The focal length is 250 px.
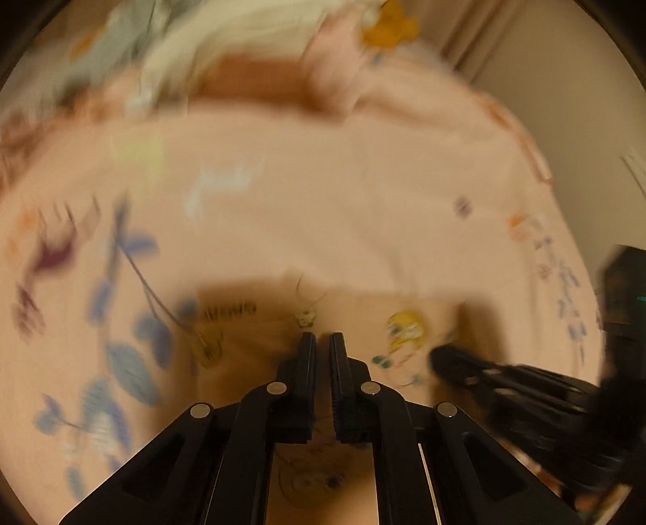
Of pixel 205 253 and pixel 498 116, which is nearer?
pixel 205 253

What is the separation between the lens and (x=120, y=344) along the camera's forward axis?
10.7 cm

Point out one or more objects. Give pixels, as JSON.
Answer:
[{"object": "wall", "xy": [565, 101]}]

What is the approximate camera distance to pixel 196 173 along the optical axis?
17.2cm

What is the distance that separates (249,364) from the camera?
0.401ft

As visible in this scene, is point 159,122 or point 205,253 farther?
point 159,122

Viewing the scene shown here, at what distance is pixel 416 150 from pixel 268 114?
0.603ft

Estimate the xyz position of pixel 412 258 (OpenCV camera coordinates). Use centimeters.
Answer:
(7.1, -1.4, 18.7)

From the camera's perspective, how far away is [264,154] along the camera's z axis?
19.5 centimetres

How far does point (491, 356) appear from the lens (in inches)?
6.63

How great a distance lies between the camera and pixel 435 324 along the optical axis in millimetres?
161

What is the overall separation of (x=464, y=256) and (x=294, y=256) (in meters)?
0.161

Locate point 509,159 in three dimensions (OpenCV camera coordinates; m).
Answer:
(0.370, -0.231, 0.347)

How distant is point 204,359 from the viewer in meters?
0.118

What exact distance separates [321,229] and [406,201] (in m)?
0.095

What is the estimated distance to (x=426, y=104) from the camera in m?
0.297

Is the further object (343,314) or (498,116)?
(498,116)

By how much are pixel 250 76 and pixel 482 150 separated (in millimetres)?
386
